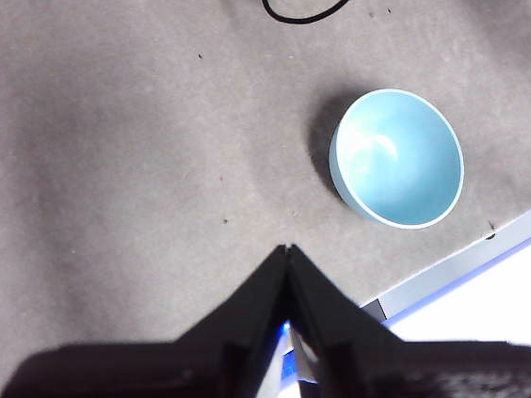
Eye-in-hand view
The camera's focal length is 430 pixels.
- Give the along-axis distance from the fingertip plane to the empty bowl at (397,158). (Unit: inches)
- about 11.0 inches
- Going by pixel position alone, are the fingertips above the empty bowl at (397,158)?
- no
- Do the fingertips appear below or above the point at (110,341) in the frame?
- above
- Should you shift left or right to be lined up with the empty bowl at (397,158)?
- right
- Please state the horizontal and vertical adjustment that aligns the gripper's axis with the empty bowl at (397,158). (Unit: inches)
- 4.1 inches right, 2.3 inches down
